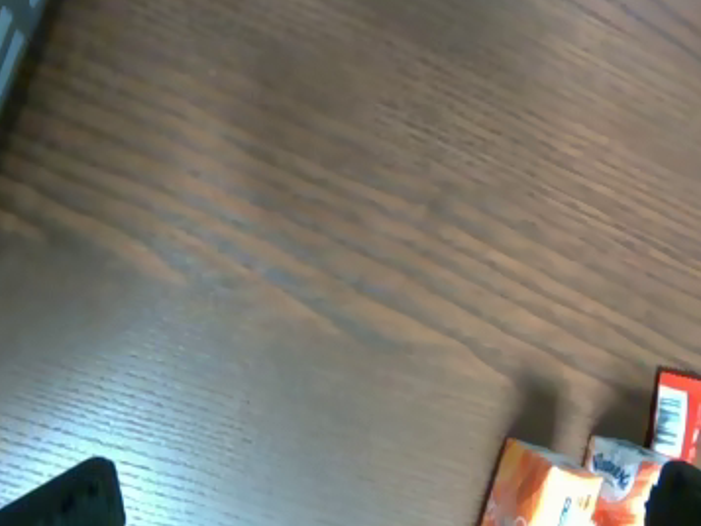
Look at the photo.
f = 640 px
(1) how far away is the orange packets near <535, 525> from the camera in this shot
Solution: Maybe 25.4 cm.
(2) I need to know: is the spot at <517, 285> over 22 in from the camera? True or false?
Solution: False
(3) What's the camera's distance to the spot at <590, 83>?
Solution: Approximately 31.6 cm.
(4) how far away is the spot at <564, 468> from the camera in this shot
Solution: Depth: 25.7 cm.
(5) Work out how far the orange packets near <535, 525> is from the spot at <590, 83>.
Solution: About 21.1 cm.
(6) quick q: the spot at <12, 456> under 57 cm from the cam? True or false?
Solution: True
